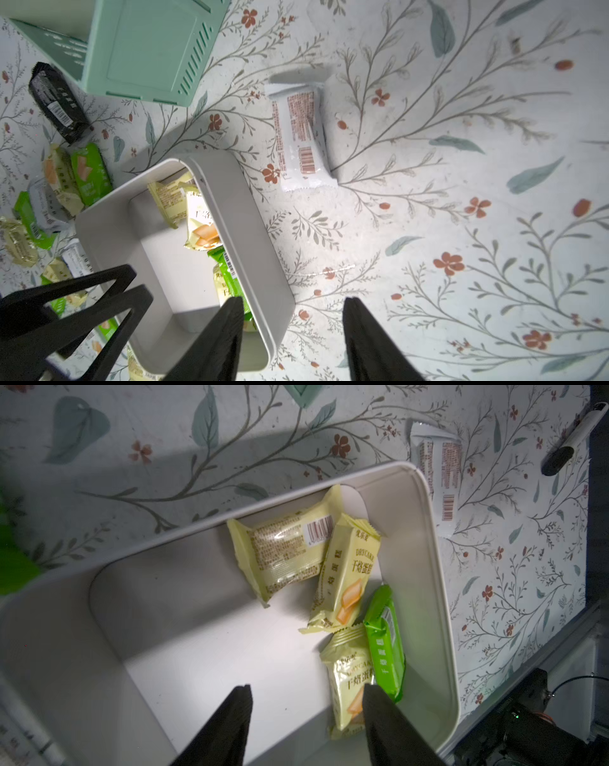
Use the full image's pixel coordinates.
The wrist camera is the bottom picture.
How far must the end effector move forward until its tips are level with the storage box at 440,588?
Around 5.5 cm.

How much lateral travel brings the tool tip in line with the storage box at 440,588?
Right: 8.7 cm.

